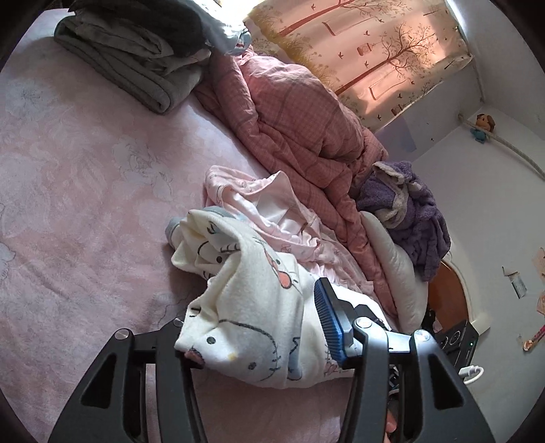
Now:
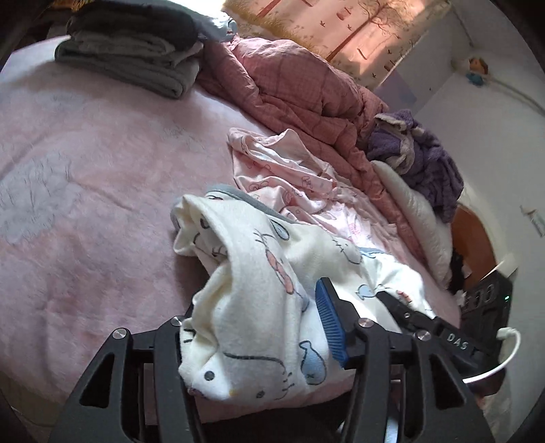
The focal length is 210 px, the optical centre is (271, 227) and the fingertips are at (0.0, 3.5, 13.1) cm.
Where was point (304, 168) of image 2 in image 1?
[287, 225]
